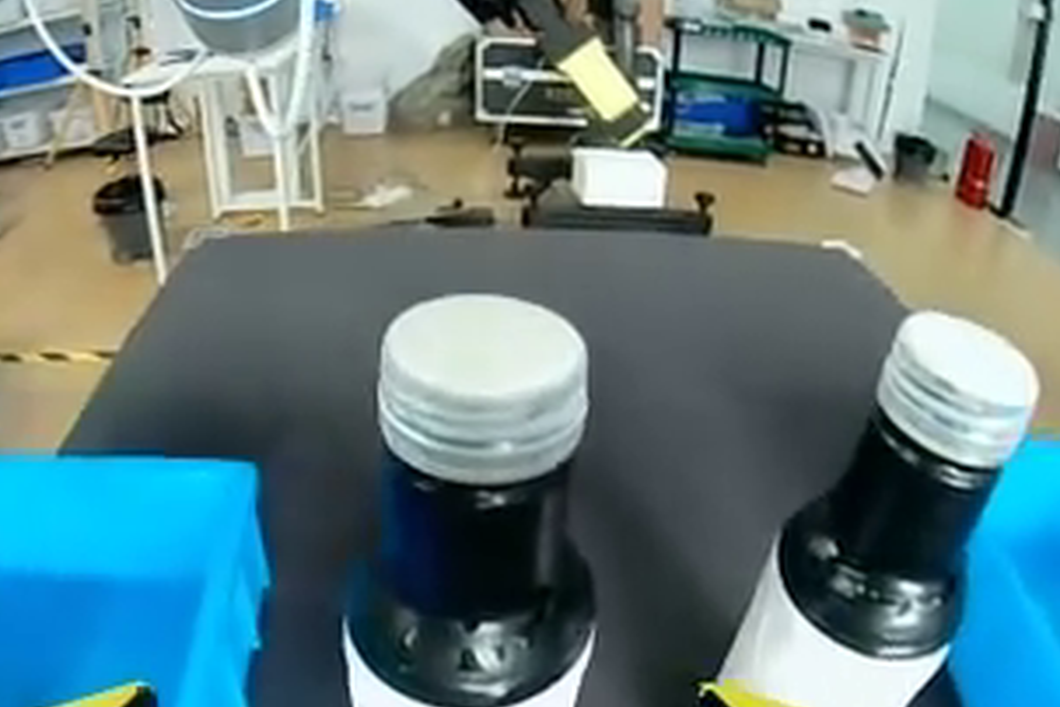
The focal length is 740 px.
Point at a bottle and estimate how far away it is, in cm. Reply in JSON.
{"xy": [474, 600], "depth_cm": 14.9}
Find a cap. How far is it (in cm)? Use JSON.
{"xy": [481, 383], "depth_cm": 12.6}
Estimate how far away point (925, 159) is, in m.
3.501
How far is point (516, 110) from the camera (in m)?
3.294
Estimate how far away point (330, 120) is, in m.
3.767
